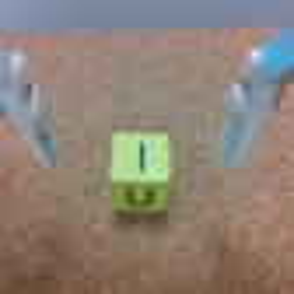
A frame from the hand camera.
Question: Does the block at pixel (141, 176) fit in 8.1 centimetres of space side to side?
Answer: yep

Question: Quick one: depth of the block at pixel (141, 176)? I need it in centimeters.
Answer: 20.6 centimetres

